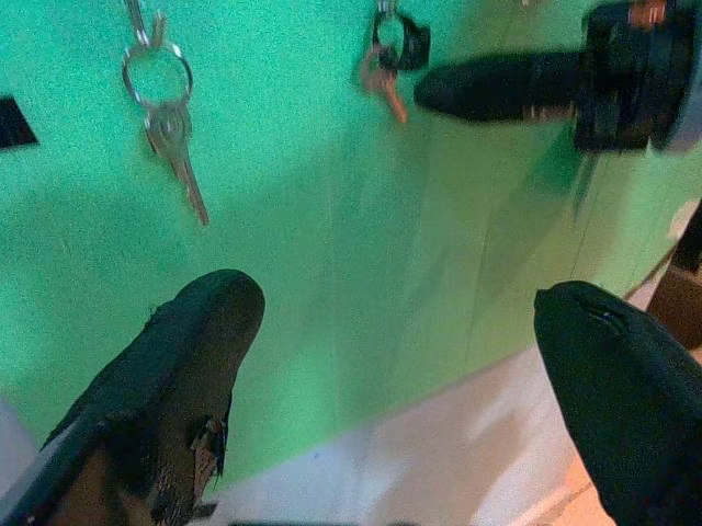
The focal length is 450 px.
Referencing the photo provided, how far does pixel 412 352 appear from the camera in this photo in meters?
0.335

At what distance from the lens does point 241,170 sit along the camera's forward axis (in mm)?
198

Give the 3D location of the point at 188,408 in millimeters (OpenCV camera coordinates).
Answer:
(-25, 22, 66)

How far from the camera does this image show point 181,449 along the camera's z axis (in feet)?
0.216

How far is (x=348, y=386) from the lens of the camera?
1.041 feet

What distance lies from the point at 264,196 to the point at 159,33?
7.8 centimetres

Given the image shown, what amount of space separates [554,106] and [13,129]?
0.684 ft

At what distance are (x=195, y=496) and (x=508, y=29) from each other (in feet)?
0.814

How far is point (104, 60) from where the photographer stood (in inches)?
5.95

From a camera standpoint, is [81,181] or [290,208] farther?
[290,208]

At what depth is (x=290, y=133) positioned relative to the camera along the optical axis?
20.1 cm

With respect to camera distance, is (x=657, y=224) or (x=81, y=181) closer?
(x=81, y=181)

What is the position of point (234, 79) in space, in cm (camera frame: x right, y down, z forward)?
(-4.8, -7.2, 17.6)

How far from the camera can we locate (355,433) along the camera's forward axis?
14.08 inches

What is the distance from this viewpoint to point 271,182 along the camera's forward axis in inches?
8.20

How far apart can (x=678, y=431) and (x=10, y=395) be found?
241mm

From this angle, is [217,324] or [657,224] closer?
[217,324]

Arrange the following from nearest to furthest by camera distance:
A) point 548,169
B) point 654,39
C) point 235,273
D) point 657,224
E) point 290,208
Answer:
point 235,273 < point 654,39 < point 290,208 < point 548,169 < point 657,224

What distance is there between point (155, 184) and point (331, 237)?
9.4 centimetres

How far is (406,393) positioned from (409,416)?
0.037m

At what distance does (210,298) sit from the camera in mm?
82

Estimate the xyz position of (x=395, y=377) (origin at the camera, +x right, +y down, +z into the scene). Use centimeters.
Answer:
(3.1, 8.8, 34.1)

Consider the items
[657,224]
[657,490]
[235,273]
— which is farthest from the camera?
[657,224]
